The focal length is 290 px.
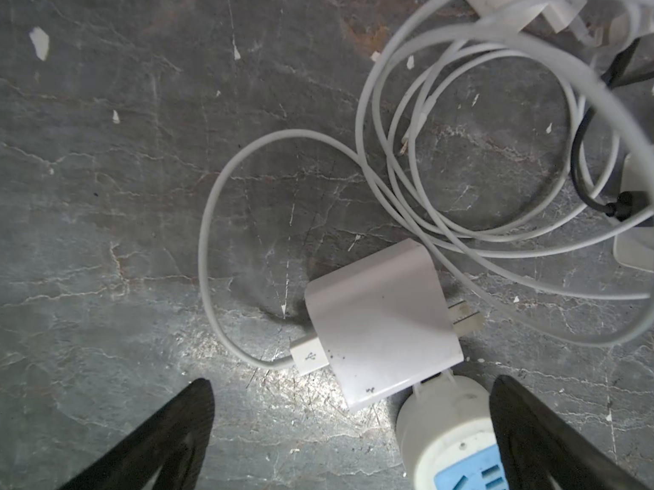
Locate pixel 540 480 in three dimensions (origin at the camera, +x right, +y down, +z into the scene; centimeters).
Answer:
(5.2, 5.3, 6.6)

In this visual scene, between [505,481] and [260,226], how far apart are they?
6.03 inches

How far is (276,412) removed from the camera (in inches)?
5.66

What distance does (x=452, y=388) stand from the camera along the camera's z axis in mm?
133

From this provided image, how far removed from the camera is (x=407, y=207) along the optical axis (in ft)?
0.417

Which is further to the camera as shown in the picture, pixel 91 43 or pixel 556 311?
pixel 556 311

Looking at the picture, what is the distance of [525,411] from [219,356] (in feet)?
0.397

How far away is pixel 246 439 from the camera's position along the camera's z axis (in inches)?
5.73

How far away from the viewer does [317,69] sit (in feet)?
0.389

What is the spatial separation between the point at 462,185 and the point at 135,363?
0.548 feet

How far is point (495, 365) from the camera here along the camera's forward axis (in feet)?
0.471

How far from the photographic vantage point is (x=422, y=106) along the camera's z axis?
0.118m

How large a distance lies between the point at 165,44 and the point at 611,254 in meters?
0.227

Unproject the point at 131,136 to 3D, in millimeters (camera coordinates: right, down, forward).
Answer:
(-78, -41, 122)

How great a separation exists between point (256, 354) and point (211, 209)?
0.065m

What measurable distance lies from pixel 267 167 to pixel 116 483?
10.0 cm

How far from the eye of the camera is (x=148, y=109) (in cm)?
12.0

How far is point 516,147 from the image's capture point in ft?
0.411

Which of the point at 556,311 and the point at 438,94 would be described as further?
the point at 556,311

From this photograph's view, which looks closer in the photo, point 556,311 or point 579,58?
point 579,58

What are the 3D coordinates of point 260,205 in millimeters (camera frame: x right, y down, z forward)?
(-28, -17, 127)
